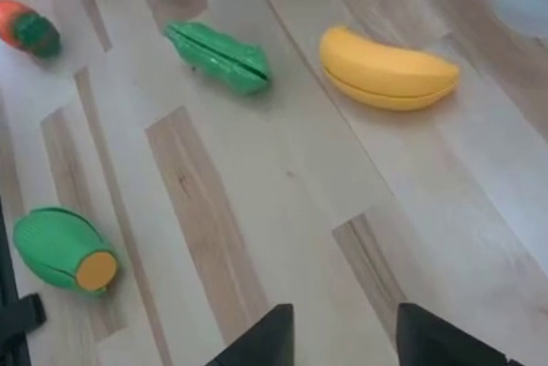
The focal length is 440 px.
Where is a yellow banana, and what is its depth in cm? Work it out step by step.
Location: (394, 79)
Endpoints: (320, 54), (447, 94)
Span in the image = √((447 − 320)² + (94 − 54)²) = 133 px
True span ≈ 8.3 cm
Distance = focal length × true span / span in the image = 440 × 8.3 / 133 = 27.5 cm
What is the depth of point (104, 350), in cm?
29.7
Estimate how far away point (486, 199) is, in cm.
25.1
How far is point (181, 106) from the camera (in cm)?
33.7
